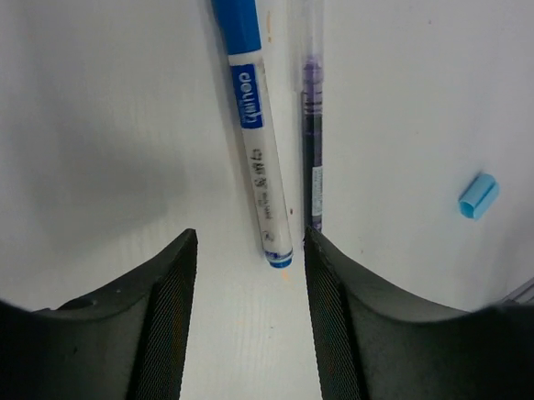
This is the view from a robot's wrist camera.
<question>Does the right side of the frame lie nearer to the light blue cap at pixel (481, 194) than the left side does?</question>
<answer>Yes.</answer>
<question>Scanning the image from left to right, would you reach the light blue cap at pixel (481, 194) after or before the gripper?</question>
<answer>After.</answer>
